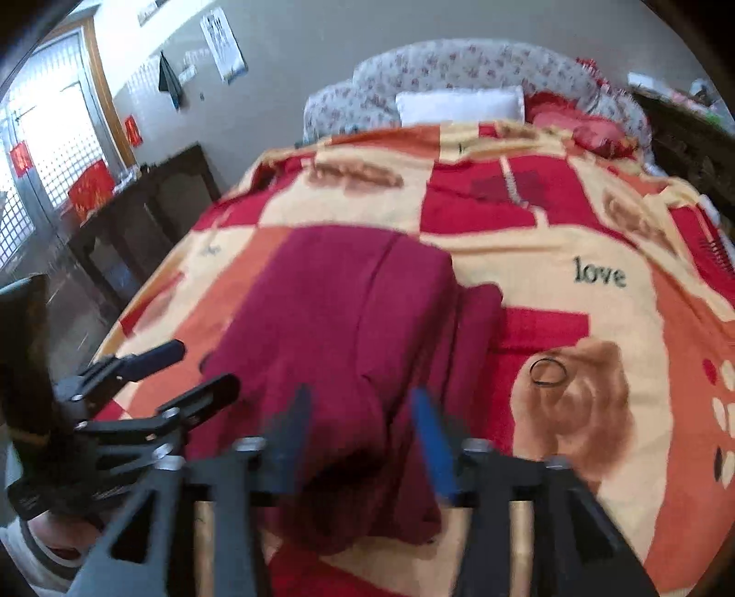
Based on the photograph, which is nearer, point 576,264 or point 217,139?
point 576,264

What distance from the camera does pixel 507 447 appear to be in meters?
0.150

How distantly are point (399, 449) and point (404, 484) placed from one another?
0.020 metres

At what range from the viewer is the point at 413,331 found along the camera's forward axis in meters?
0.168

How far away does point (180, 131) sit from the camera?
1304 mm

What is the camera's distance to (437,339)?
0.572 ft

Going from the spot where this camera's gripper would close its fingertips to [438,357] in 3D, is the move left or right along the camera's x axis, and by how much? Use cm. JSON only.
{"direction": "right", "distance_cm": 4.6}

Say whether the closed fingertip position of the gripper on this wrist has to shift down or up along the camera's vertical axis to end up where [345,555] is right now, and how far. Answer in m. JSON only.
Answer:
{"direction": "down", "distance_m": 0.115}

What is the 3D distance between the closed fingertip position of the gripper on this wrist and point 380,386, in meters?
0.022

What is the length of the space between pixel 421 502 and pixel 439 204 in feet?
0.989

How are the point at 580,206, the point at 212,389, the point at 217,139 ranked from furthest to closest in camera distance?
1. the point at 217,139
2. the point at 580,206
3. the point at 212,389

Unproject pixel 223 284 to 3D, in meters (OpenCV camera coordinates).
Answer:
(-0.188, -0.044, 0.350)

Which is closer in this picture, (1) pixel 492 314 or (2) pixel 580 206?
(1) pixel 492 314

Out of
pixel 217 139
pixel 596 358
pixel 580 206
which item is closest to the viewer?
pixel 596 358

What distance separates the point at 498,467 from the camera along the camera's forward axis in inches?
2.53

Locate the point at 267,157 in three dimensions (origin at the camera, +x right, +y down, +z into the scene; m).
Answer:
(-0.227, -0.382, 0.572)

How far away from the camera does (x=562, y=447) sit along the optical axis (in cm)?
13.8

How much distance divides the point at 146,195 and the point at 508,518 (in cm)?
183.3

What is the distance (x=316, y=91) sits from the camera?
1025 mm

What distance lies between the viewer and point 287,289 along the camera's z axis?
22.7cm

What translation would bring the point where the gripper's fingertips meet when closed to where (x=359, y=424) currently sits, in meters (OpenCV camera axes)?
(-0.003, 0.016, 0.001)

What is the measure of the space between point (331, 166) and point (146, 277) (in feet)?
4.600

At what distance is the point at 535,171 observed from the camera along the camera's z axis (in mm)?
336

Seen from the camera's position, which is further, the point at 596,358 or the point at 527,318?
the point at 527,318

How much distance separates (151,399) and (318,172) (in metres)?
0.450

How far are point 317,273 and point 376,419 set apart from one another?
0.136 m

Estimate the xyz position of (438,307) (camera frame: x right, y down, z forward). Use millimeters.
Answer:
(49, -6, 180)
